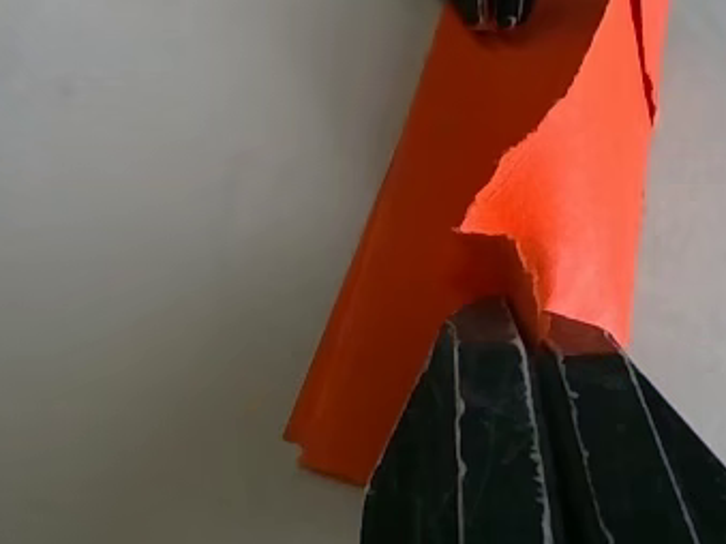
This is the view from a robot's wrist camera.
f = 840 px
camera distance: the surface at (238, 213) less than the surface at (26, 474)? no
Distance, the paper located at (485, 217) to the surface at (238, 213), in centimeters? 3.0 cm
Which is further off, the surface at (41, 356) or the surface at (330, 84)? the surface at (330, 84)
